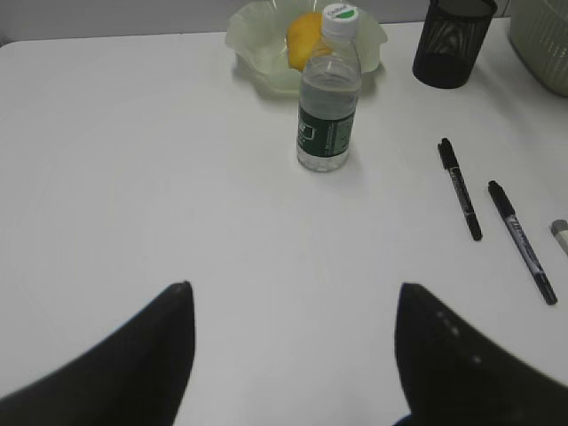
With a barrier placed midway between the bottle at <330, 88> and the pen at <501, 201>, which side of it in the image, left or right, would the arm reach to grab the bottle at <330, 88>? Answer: left
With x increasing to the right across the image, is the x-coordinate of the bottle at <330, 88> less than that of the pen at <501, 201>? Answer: yes
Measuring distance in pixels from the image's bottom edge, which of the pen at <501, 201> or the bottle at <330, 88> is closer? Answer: the pen
